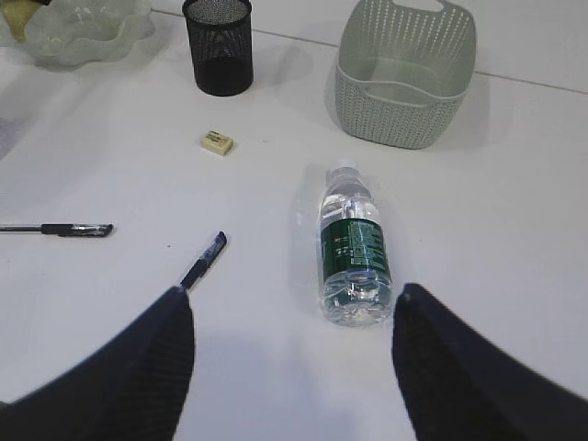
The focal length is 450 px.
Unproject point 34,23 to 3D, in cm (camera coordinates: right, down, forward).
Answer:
(-34.8, -24.0, 60.6)

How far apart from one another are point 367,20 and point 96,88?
378 millimetres

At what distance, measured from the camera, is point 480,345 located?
0.086 m

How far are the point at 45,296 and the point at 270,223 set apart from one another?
0.221 meters

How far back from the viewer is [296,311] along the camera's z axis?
417mm

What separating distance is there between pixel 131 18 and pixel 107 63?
0.077 meters

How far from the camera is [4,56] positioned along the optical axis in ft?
2.096

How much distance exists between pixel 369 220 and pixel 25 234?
0.343 m

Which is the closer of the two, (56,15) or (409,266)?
(409,266)

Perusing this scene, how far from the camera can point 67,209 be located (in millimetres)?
479

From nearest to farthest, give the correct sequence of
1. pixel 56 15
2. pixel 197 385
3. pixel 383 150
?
1. pixel 197 385
2. pixel 383 150
3. pixel 56 15

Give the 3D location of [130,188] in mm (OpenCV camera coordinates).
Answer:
(-182, -16, 499)

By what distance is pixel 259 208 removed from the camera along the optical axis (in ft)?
1.608

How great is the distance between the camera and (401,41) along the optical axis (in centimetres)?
64.6

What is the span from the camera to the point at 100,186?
0.501 meters

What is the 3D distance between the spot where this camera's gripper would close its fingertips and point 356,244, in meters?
0.280

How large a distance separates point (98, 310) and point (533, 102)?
59.3 cm

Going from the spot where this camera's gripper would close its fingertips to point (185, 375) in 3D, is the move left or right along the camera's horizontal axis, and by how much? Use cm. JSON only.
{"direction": "left", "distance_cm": 2.5}

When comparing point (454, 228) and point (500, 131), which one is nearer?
point (454, 228)

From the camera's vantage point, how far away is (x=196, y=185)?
19.91 inches

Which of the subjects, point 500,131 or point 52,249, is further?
point 500,131

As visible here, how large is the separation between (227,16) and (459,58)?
0.309 m

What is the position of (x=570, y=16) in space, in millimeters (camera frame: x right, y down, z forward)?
(463, -315, 766)

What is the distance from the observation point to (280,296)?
0.426 m

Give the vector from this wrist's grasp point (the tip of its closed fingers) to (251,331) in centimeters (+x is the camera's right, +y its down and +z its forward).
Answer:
(-3.8, 8.9, 28.3)

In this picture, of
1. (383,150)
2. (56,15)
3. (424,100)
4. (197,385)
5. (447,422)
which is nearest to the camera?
(447,422)

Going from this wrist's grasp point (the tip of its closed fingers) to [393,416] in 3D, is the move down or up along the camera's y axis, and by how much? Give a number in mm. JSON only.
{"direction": "down", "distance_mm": 146}
